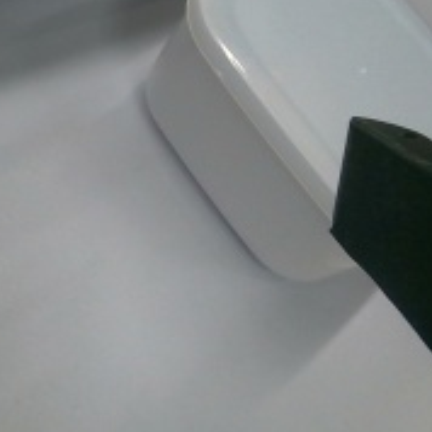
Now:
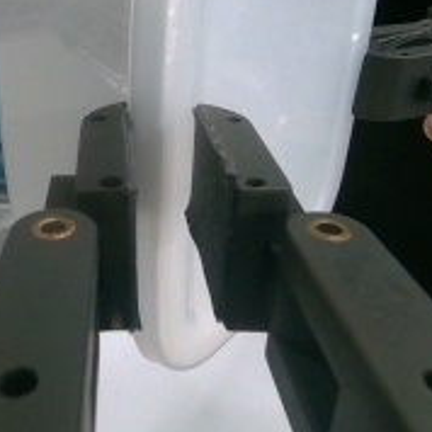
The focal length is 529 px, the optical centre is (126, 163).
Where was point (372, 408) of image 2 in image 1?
on the gripper
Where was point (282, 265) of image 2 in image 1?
on the gripper
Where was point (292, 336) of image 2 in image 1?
on the gripper
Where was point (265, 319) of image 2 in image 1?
on the gripper
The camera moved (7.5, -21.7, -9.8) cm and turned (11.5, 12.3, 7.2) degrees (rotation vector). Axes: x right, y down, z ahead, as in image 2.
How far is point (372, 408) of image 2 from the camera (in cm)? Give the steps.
Match in image 1: it moves with the camera, so can't triangulate
Depth ≈ 5.0 cm
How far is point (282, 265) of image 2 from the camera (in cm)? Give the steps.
Match in image 1: it moves with the camera, so can't triangulate
Depth ≈ 7.6 cm
